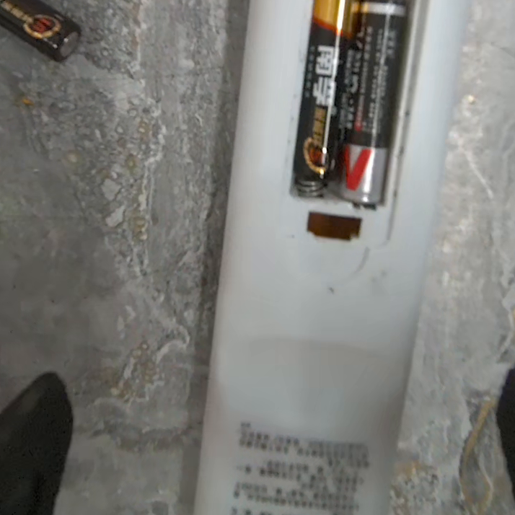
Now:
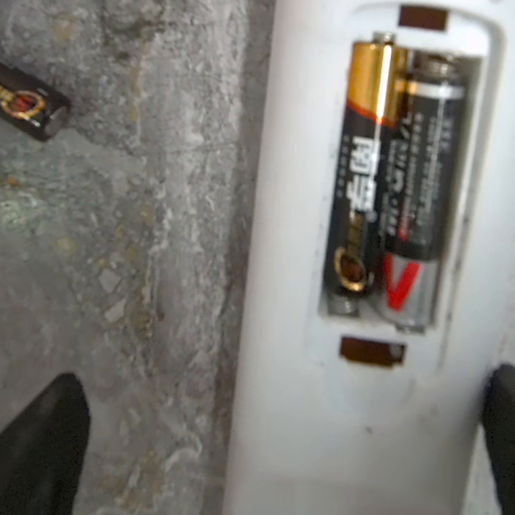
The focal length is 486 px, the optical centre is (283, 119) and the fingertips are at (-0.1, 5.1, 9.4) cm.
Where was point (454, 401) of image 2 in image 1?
[401, 264]
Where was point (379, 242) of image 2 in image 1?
[339, 134]
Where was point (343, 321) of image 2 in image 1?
[310, 200]
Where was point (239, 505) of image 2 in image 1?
[221, 366]
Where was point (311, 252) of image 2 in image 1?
[284, 140]
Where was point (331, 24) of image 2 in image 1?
out of view
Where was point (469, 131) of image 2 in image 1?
[409, 42]
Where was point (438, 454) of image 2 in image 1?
[389, 309]
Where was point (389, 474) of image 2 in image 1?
[349, 328]
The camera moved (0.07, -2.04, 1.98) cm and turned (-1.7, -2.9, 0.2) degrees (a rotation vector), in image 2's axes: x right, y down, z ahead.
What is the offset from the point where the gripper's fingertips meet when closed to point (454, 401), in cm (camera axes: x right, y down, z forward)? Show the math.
Match in image 1: (401, 264)
Lens distortion: small
Without the rotation = (401, 264) rotated by (1.7, 2.9, -0.2) degrees = (427, 250)
Shift in y = 250 - 401 = -151 px
Pixels from centre = 250 - 119 = 131 px
Depth = (focal length · move down - pixels from centre · move ahead) / shift = (486 · (-2.04) - 131 · 1.98) / (-151) = (-991.44 - 259.38) / (-151) = -1250.82 / (-151) = 8.3 cm
Right of the camera ≈ 2.9 cm
Down from the camera ≈ 4.5 cm
From the fingertips = (right, down, depth) - fingertips = (2.9, 4.5, 8.3) - (-0.1, 5.1, 9.4) = (3.0, -0.6, -1.1) cm
Between the fingers? maybe
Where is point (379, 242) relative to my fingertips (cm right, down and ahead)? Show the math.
Match in image 1: (339, 134)
Lens distortion: small
Without the rotation = (339, 134) rotated by (1.7, 2.9, -0.2) degrees = (364, 119)
Shift in y = 119 - 242 = -123 px
Pixels from centre = 119 - 119 = 0 px
Depth = (focal length · move down - pixels from centre · move ahead) / shift = (486 · (-2.04) - 0 · 1.98) / (-123) = (-991.44 - 0) / (-123) = -991.44 / (-123) = 8.1 cm
Right of the camera = (x - centre x) · depth / focal length = (379 - 283) · 8.1 / 486 = 1.6 cm
Down from the camera = (y - centre y) · depth / focal length = (242 - 119) · 8.1 / 486 = 2.0 cm
From the fingertips = (right, down, depth) - fingertips = (1.6, 2.0, 8.1) - (-0.1, 5.1, 9.4) = (1.7, -3.1, -1.3) cm
Between the fingers? no
